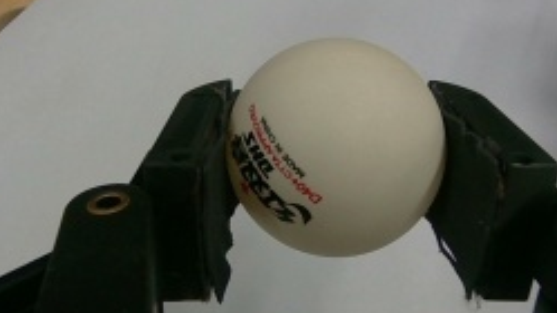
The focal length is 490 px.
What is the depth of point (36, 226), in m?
0.254
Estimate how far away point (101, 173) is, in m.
0.271
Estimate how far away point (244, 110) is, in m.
0.088
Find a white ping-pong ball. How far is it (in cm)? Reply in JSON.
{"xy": [334, 159], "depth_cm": 7.8}
